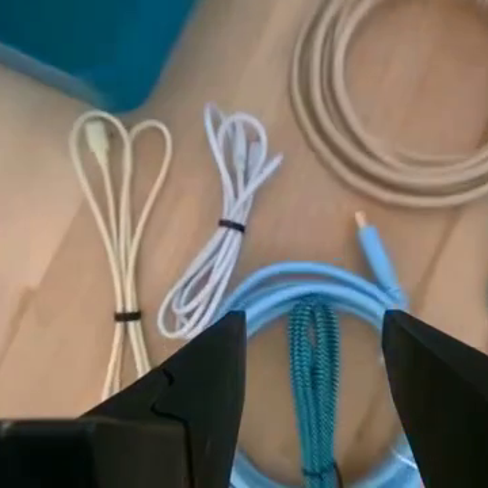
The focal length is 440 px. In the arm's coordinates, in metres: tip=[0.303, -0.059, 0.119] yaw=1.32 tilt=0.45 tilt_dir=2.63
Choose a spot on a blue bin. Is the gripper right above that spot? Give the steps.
Blue bin: pixel (22, 31)
Going straight down, the gripper lands at: (265, 305)
Offset right in the picture ≈ -0.121 m
Offset up in the picture ≈ 0.135 m
Picture right, in the arm's axes = (cos(yaw), sin(yaw)) = (cos(1.32), sin(1.32)) = (0.248, 0.969)
Picture up, in the arm's axes = (-sin(yaw), cos(yaw)) = (-0.969, 0.248)
Move = offset right · picture right + offset up · picture up = -0.121 · (0.248, 0.969) + 0.135 · (-0.969, 0.248) = (-0.161, -0.084) m
New position = tip + move = (0.303, -0.059) + (-0.161, -0.084) = (0.142, -0.143) m
Length of the move = √((-0.161)² + (-0.084)²) = 0.182 m
Lined up (within 0.02 m)? 0.182 ≥ 0.02, so no
